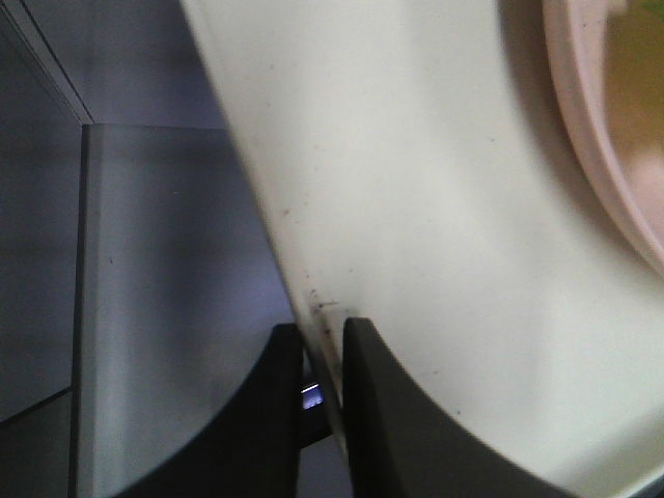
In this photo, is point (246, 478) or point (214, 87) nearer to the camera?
point (246, 478)

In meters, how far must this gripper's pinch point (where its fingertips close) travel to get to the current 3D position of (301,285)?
0.017

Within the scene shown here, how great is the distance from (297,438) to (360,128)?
0.074 meters

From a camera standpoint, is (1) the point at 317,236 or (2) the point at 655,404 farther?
(2) the point at 655,404

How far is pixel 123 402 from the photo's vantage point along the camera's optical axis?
3.056 ft

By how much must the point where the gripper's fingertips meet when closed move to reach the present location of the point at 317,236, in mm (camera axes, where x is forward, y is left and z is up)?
(6, 1, 27)

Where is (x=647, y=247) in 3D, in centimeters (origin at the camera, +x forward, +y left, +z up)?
(13.5, -8.6, -0.6)

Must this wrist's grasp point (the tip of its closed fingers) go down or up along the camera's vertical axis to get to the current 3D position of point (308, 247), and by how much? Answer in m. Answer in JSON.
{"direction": "up", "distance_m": 0.024}

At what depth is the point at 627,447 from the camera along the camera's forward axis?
15.2 centimetres

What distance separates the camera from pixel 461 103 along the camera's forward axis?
0.440 ft

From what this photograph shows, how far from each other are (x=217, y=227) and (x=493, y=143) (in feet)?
2.870

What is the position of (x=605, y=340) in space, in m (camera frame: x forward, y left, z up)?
(0.148, -0.082, -0.034)

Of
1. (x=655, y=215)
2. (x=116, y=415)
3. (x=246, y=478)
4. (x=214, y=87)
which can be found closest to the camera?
(x=246, y=478)

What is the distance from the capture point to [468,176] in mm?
135

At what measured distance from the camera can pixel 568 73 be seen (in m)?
0.127

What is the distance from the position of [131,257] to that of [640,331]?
0.914 metres

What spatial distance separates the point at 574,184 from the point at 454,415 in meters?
0.071

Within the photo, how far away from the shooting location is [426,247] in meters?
0.134

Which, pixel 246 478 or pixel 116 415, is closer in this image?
pixel 246 478

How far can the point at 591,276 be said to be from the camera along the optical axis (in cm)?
14.6

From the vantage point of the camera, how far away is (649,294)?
0.494 ft

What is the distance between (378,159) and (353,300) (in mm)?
36

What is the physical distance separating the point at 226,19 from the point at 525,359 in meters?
0.118

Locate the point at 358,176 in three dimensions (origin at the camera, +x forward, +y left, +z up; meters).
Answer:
(0.129, -0.010, 0.012)

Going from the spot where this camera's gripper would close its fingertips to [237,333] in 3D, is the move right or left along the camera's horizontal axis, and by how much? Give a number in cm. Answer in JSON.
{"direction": "left", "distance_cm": 15.7}

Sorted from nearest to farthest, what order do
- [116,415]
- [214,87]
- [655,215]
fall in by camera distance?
[214,87] → [655,215] → [116,415]

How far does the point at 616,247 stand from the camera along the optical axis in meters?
0.146
